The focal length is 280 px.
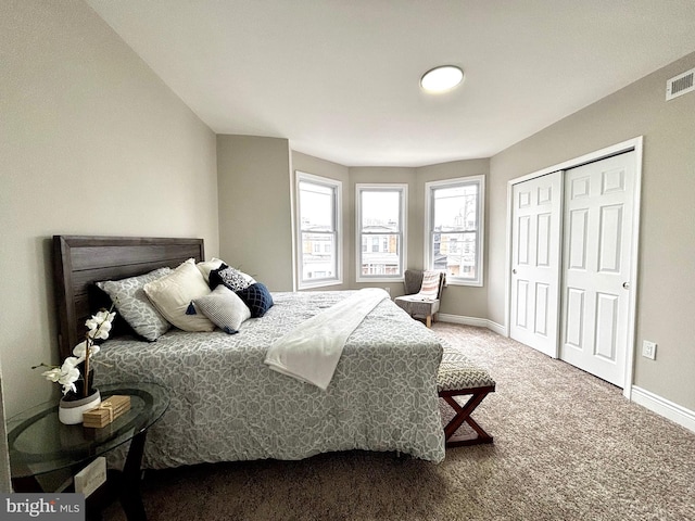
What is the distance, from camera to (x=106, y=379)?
137 cm

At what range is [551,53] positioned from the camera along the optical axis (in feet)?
6.04

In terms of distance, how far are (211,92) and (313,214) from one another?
2116 millimetres

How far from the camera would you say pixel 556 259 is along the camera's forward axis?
2.98m

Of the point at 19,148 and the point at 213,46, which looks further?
the point at 213,46

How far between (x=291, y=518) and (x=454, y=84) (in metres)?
2.90

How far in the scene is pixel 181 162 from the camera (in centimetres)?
247

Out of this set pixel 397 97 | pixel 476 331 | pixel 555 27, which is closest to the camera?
pixel 555 27

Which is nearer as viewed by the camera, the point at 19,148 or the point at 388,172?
the point at 19,148

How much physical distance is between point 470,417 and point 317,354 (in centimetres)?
131

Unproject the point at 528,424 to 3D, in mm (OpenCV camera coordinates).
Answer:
(1246, 1134, 1938)

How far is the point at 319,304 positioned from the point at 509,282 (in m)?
2.70

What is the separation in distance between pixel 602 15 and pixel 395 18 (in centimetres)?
113

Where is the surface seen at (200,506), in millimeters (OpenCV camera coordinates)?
(-704, 1177, 1346)

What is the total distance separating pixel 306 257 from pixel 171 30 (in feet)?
9.44

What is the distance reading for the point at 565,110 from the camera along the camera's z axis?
8.69ft

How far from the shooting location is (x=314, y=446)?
145 cm

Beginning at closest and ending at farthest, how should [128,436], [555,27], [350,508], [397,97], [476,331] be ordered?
[128,436], [350,508], [555,27], [397,97], [476,331]

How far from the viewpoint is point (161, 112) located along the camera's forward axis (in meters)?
2.18

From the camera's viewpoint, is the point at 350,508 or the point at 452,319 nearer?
the point at 350,508

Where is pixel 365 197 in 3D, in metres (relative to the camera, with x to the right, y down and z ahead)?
(0.30, -1.06, 4.68)

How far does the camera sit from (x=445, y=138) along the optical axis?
331 cm

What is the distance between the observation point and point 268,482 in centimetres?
147
